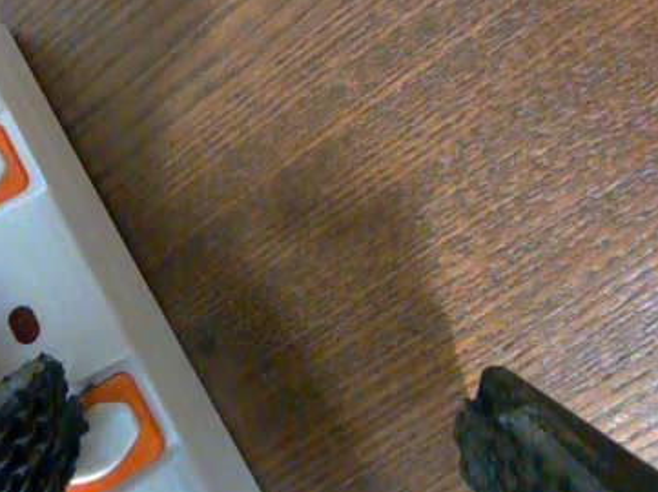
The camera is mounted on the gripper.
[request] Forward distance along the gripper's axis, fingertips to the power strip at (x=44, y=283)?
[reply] 1.4 centimetres
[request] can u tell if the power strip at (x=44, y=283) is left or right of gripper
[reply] left
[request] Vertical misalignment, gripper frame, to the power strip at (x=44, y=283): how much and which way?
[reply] up 1.1 centimetres
